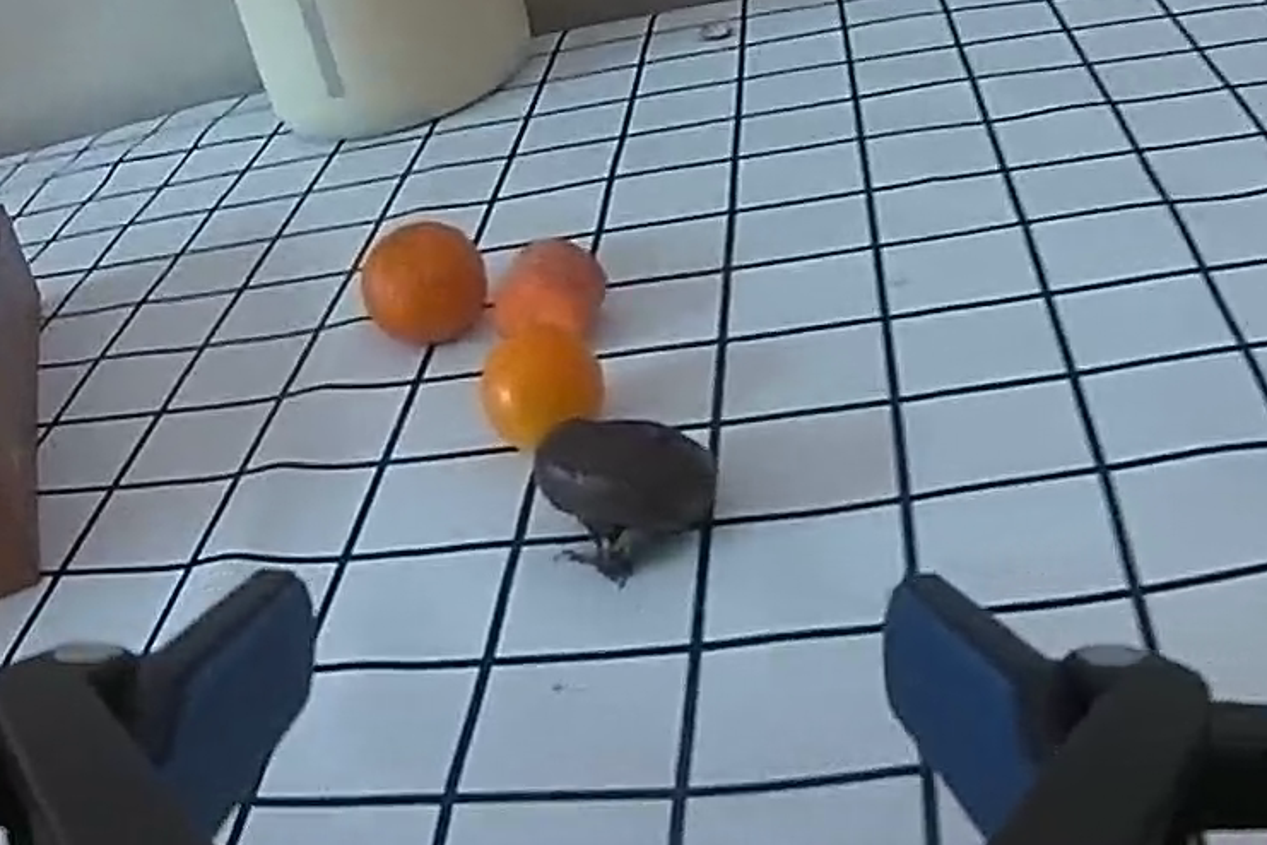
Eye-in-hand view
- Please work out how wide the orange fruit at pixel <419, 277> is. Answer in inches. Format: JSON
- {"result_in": 1.5}
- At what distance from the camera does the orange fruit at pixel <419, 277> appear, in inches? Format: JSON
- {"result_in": 15.1}
